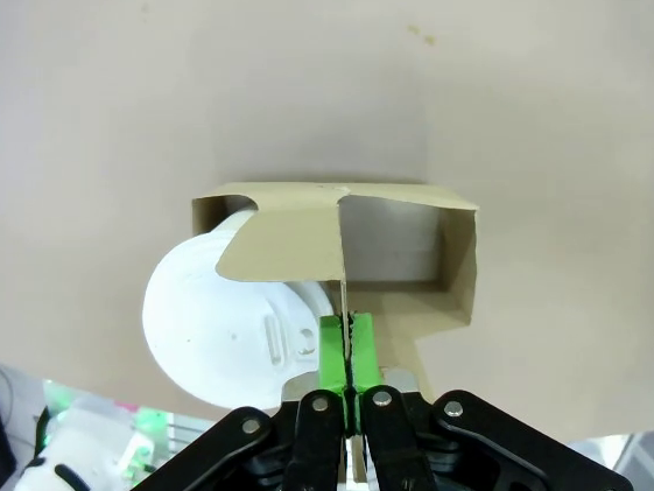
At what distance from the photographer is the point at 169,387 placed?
0.430 metres

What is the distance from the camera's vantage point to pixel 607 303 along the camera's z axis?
418mm

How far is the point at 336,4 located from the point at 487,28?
151 mm

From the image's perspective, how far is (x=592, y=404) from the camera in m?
0.445

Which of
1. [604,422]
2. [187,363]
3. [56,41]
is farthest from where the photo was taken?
[604,422]

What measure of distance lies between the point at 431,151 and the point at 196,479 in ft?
1.170

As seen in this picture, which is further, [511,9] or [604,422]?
[604,422]

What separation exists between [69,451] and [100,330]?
0.224 meters

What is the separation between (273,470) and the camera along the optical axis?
9.6 centimetres

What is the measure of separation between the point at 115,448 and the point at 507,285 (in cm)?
58.0

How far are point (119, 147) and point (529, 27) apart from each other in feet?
1.420

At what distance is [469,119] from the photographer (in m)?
0.377

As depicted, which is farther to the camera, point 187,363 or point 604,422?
point 604,422

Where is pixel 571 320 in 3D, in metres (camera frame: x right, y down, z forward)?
(0.278, 0.085, 0.420)

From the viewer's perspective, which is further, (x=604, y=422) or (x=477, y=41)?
(x=604, y=422)

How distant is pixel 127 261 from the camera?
15.77 inches

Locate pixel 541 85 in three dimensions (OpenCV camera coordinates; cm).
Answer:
(21.8, -16.1, 37.0)

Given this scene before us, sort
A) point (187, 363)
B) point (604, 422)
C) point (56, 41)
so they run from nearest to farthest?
point (187, 363) → point (56, 41) → point (604, 422)

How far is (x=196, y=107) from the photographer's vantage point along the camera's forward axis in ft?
1.221

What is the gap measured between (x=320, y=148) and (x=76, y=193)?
0.844ft

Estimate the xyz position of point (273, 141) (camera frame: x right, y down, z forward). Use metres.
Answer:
(-0.049, -0.096, 0.380)

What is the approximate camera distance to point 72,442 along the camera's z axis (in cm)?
47.8

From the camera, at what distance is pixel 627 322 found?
42.4cm
